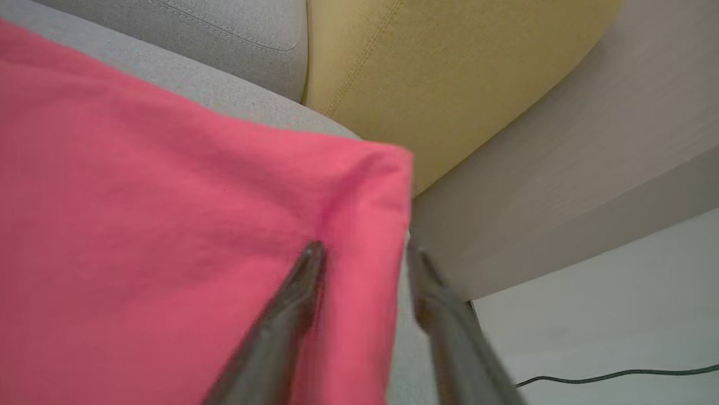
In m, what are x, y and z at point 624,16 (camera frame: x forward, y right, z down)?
(0.399, 0.377, -0.265)

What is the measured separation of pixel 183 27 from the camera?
13.90 inches

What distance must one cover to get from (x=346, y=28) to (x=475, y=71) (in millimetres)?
185

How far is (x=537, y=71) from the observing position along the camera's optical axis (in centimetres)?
40.5

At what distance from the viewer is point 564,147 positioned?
1.438 ft

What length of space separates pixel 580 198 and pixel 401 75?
317mm

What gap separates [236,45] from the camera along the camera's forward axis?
391 mm

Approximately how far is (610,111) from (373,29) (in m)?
0.349

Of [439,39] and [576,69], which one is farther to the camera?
[576,69]

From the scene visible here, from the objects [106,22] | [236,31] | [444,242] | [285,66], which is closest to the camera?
[106,22]

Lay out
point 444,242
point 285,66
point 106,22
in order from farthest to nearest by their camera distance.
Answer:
point 444,242
point 285,66
point 106,22

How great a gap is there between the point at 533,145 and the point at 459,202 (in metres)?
0.160

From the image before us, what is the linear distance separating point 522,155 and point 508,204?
0.085 metres

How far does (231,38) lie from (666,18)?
1.875ft

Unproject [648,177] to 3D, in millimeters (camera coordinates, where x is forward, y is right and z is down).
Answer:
(356, 377, -33)

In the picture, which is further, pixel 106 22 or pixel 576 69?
pixel 576 69

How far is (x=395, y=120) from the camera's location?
0.443 meters

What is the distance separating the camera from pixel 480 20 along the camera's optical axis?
1.122 feet

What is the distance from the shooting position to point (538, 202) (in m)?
0.460

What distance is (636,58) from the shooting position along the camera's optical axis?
1.247ft

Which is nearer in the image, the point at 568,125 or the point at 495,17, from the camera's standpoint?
the point at 495,17

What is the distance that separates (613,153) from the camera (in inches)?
15.30

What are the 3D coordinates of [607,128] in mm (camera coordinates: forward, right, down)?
(397, 351, -105)
